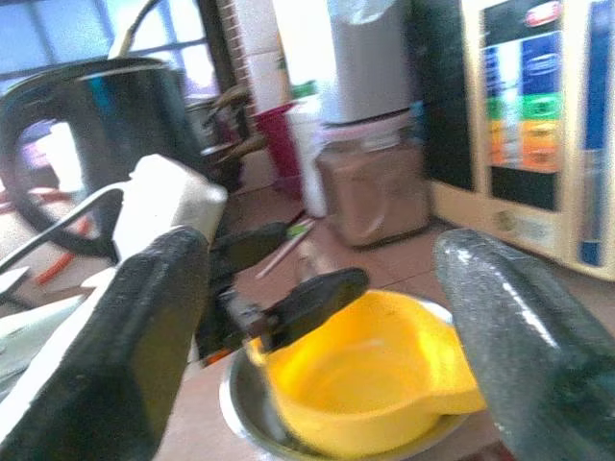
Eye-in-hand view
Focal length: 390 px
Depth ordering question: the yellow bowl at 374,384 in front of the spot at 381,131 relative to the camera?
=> yep
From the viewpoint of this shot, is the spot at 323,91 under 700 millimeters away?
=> yep
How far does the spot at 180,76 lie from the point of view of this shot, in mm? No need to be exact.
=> The spot at 180,76 is at a depth of 462 millimeters.
